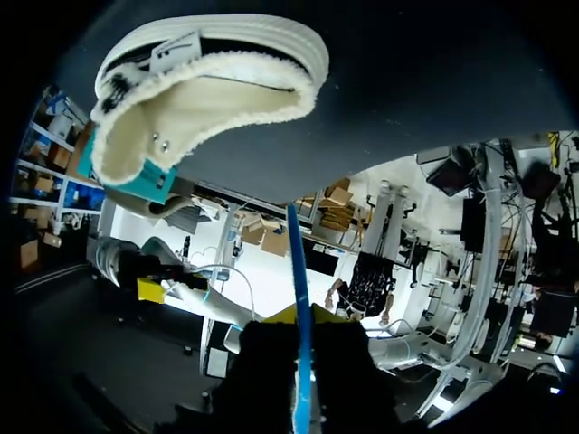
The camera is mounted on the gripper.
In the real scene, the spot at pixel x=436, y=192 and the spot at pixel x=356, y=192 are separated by 1.0 m, point to point.
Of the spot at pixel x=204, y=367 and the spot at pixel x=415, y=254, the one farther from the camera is the spot at pixel x=415, y=254.
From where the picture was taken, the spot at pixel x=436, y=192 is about 1.6 m away.
